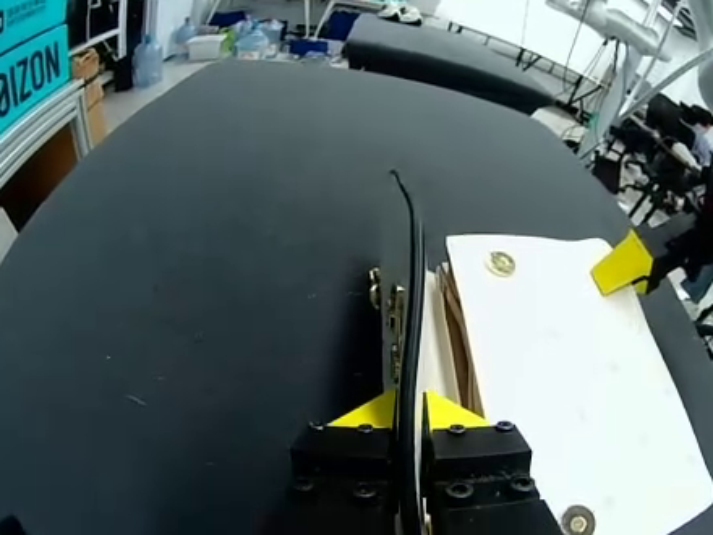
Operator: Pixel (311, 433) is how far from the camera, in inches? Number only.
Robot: 3.4
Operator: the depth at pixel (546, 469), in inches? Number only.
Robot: 4.2
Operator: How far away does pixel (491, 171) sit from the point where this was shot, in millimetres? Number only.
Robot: 371
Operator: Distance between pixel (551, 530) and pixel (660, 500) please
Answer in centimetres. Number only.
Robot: 12.5
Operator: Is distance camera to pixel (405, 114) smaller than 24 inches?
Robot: yes
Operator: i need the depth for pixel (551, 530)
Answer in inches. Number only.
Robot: 1.9
